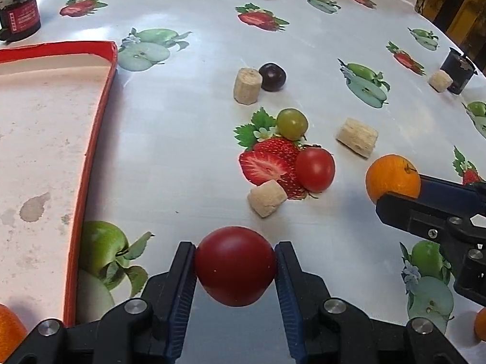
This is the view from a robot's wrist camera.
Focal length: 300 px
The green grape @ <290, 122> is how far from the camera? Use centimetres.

That's 24.1 centimetres.

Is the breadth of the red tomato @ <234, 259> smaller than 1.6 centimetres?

no

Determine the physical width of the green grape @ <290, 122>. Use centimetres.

That'd be about 2.7 centimetres.

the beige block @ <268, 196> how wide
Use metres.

My estimate is 0.024 metres.

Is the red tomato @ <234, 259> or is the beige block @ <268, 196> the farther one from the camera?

The beige block, it's more distant.

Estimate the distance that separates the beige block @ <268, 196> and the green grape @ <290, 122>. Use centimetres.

Straight line: 7.9 centimetres.

